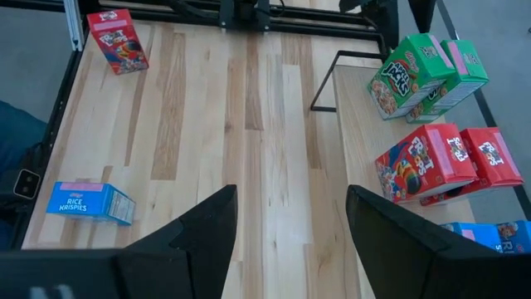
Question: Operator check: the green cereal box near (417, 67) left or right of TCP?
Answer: I'd say right.

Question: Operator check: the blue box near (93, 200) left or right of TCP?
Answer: I'd say left.

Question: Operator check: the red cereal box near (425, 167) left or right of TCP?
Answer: I'd say right.

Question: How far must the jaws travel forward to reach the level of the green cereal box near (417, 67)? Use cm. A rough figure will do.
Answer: Still 29 cm.

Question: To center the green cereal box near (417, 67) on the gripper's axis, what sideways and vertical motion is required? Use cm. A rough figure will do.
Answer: It's 19 cm to the right and 4 cm up in the gripper's frame.

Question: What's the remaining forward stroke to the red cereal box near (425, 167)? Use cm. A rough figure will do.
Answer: 19 cm.

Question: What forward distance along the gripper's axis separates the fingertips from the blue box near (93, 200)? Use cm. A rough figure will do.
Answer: Approx. 22 cm.

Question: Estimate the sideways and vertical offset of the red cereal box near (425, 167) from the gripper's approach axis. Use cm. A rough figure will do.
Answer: Aligning the claw with the red cereal box near (425, 167) in the end effector's frame takes 18 cm to the right and 7 cm down.

